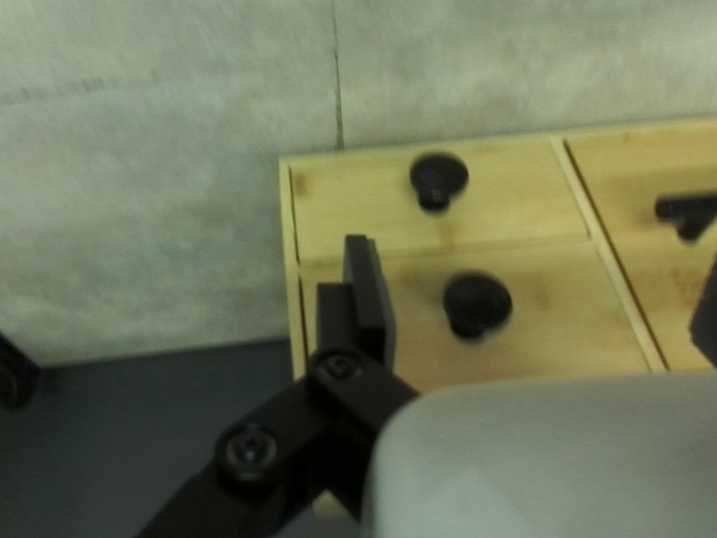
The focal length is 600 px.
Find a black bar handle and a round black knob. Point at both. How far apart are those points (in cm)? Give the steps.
Black bar handle: at (693, 209), depth ≈ 28.6 cm
Round black knob: at (479, 304), depth ≈ 27.0 cm
Offset in the image plane ≈ 11.7 cm
Depth offset = 28.6 - 27.0 = 1.6 cm
Total distance = √(offset in the image plane² + depth offset²) = √(11.7² + 1.6²) = 11.8 cm
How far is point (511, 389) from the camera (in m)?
0.080
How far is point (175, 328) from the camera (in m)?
0.530
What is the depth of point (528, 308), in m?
0.286
